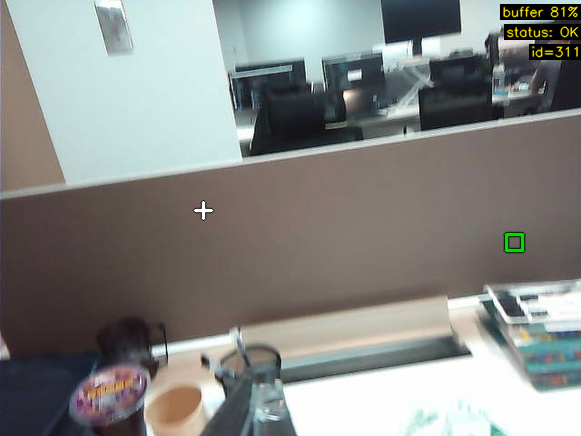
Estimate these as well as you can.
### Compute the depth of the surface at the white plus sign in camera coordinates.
Approximately 0.66 metres.

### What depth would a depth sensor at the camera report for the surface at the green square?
Approximately 0.73 metres.

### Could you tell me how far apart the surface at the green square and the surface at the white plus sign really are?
Approximately 0.54 metres.

